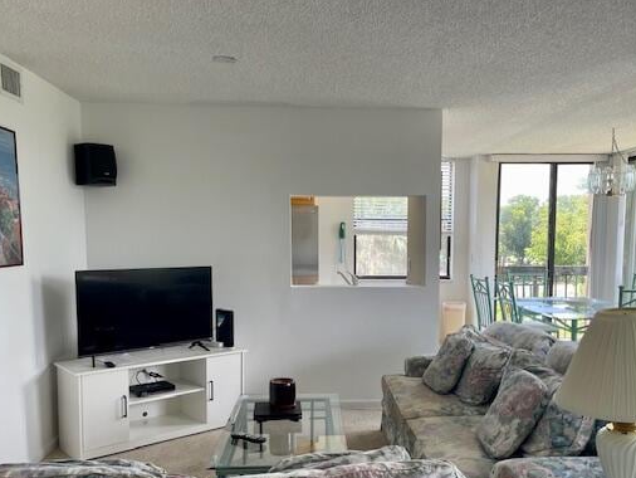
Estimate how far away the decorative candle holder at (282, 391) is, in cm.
335.0
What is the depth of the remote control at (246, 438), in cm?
294.4
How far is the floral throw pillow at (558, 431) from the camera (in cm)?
246.9
